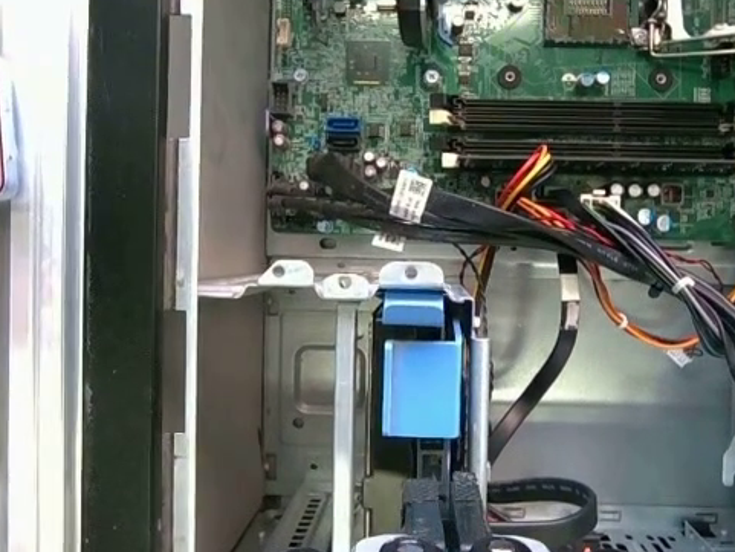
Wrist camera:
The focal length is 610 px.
more distant: pixel <534, 361> or the disk at <422, 381> = pixel <534, 361>
more distant: pixel <553, 289> or pixel <356, 416> = pixel <553, 289>
pixel <569, 393> distance from viewpoint (centimetres) = 31.6
distance from pixel <265, 63> to pixel <596, 48> (centimetres) = 16.5
lens-to-pixel <682, 136> distance (centimetres) = 28.6
the disk at <422, 381> ↔ pixel <553, 289> distance (centimetres) = 17.2
camera depth of pixel <265, 63> (centimetres) = 29.9
sensor-to-pixel <596, 48> distance (centimetres) = 29.1
